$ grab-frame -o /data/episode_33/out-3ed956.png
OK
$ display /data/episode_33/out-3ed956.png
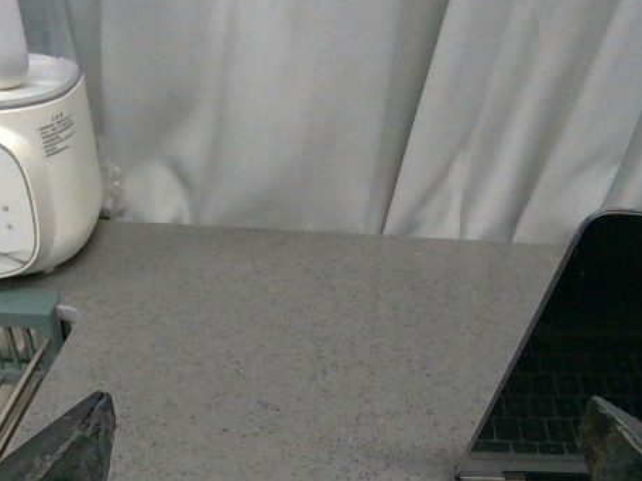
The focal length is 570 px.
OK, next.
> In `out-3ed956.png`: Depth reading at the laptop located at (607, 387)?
0.286 m.
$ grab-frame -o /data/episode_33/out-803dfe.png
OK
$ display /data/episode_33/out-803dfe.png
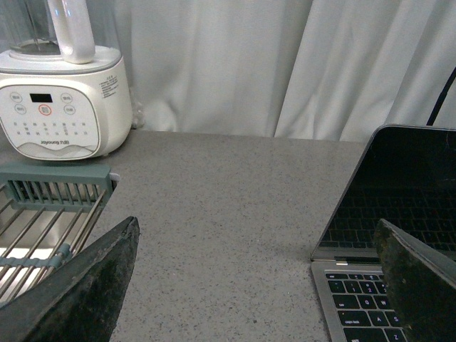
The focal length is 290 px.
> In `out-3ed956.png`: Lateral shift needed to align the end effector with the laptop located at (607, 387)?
Right 0.152 m.
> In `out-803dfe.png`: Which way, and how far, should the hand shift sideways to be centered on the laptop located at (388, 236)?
Right 0.041 m.
